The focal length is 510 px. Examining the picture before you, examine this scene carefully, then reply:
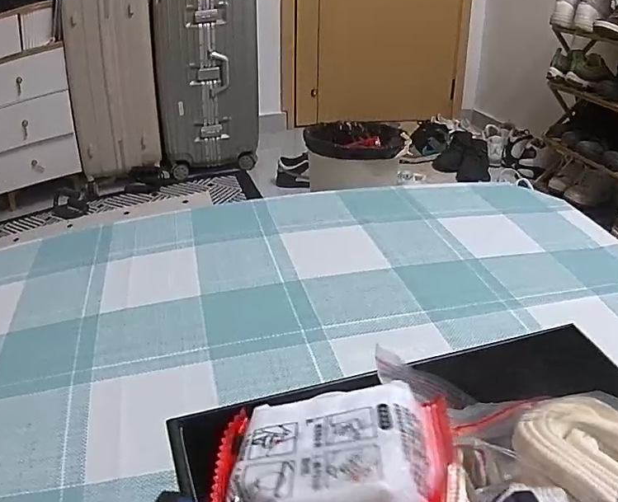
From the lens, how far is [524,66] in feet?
6.629

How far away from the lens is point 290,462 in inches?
4.84

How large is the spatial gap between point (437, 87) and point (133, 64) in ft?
4.820

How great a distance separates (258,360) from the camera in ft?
0.977

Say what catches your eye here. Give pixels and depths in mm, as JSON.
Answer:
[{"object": "desk", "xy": [36, 344], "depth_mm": 316}, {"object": "white packet", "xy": [329, 476], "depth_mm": 114}]

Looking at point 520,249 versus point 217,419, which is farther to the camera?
point 520,249

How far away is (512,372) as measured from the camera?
219mm

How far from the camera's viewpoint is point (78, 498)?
208 mm

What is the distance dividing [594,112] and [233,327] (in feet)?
5.448

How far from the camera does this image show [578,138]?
1.526 m

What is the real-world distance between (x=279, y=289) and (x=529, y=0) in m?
2.161

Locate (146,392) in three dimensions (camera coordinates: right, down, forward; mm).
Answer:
(-95, 78, 273)

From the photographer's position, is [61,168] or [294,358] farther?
[61,168]

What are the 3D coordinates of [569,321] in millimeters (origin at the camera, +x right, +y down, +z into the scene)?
(195, 46, 342)

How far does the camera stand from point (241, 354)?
11.92 inches

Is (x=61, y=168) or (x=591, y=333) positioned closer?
(x=591, y=333)

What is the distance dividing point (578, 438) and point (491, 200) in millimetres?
419

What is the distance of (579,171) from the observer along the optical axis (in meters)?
1.553
